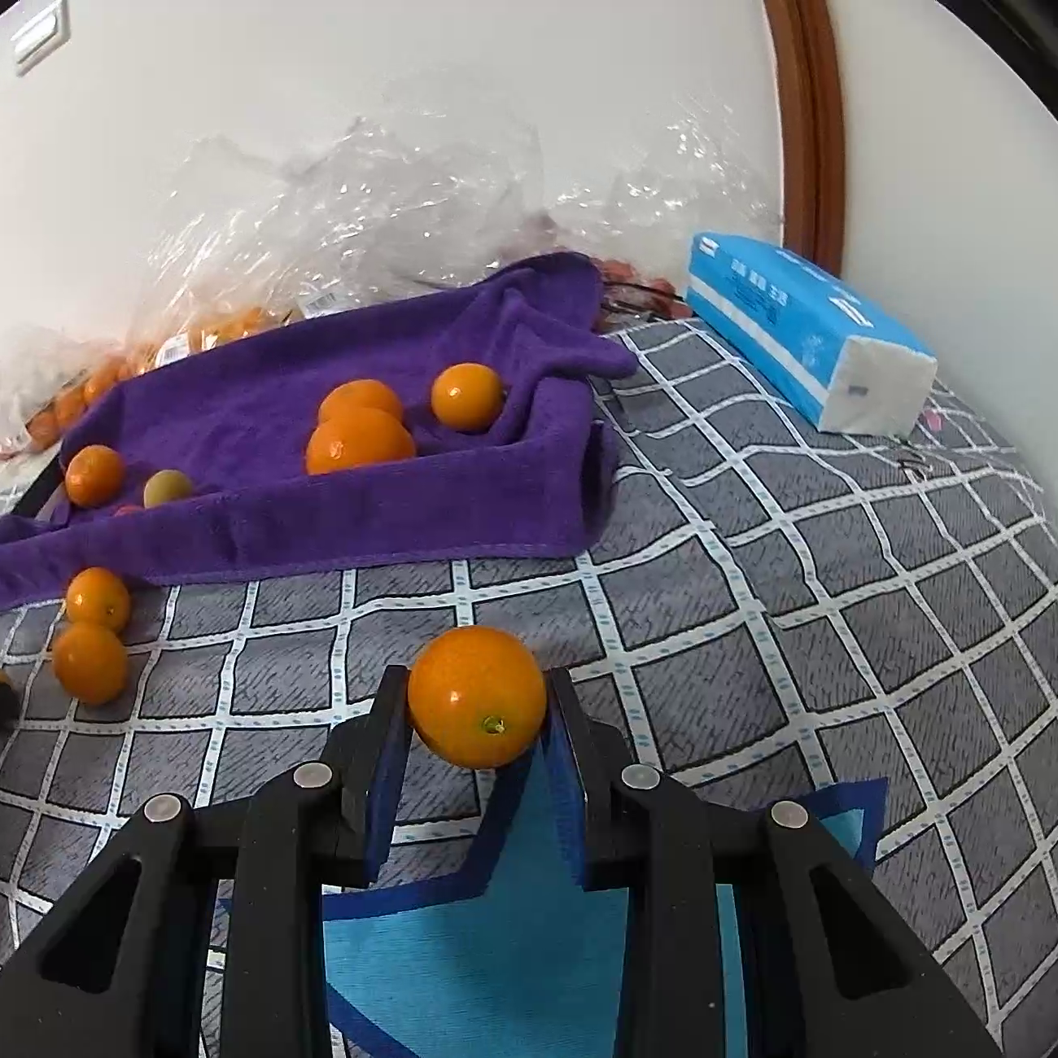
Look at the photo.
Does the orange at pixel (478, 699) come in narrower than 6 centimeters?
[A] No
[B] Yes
B
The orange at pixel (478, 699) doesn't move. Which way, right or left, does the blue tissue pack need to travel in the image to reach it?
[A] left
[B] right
A
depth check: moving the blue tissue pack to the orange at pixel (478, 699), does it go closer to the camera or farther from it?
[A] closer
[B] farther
A
